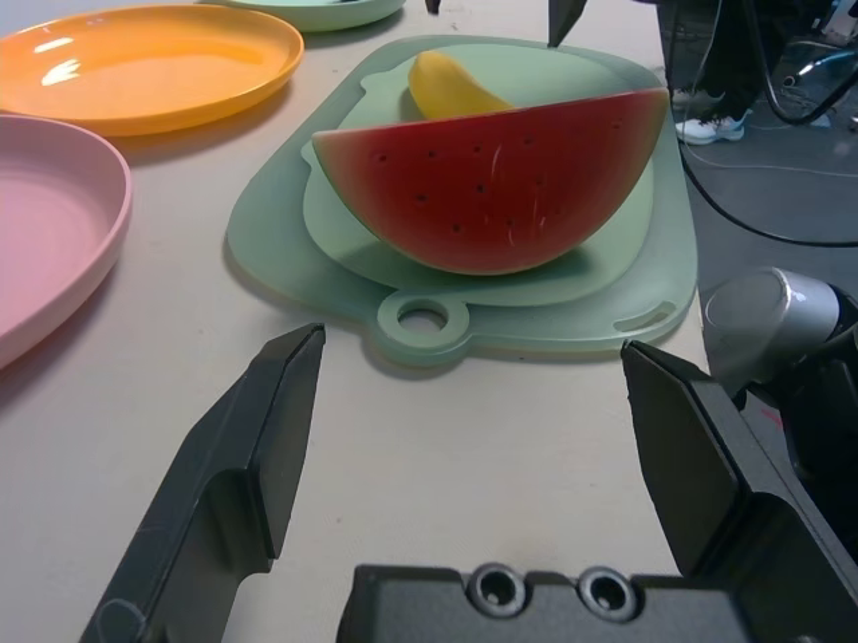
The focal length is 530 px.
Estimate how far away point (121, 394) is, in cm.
18.2
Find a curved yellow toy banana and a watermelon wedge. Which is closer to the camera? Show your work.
Curved yellow toy banana: at (445, 93), depth ≈ 29.8 cm
Watermelon wedge: at (487, 193), depth ≈ 19.3 cm
Comparison: 19.3 < 29.8
Closer to the camera: watermelon wedge
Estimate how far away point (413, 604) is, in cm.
5.8
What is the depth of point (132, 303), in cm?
21.2
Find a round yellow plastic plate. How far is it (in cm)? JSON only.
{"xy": [158, 67], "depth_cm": 37.4}
